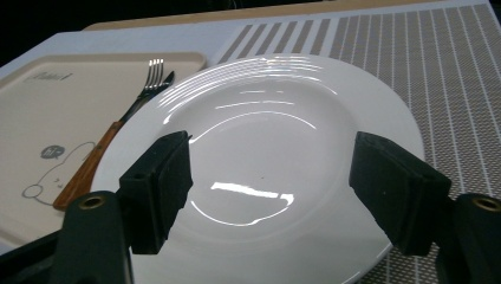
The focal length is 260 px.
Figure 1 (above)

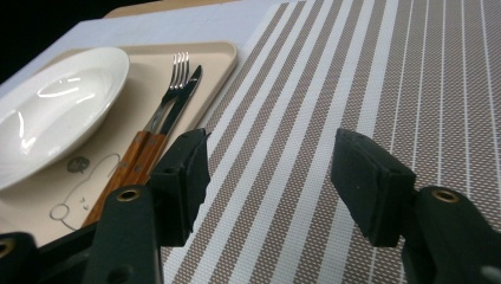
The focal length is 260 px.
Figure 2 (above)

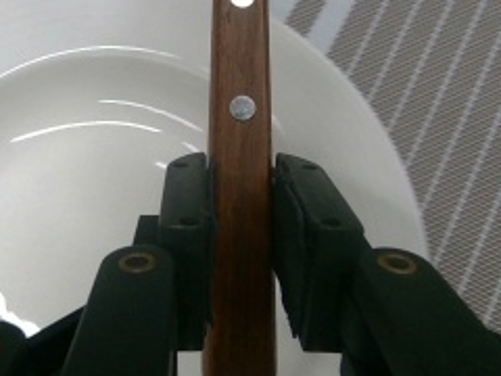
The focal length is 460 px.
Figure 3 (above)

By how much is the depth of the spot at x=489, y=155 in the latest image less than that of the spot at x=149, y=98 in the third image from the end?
94 millimetres

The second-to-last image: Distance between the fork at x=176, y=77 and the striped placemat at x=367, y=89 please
196 millimetres

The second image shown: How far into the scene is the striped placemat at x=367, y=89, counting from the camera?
199 millimetres

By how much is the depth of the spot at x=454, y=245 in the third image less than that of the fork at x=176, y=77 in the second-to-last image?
97 millimetres

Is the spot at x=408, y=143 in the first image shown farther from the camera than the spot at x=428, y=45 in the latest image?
No

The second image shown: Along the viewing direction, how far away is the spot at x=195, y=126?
229 millimetres

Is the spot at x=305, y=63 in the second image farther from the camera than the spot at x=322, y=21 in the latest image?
Yes

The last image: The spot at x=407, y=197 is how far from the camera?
150 millimetres

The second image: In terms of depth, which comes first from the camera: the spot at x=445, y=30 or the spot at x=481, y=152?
The spot at x=481, y=152

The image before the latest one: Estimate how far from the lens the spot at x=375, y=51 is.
220 millimetres

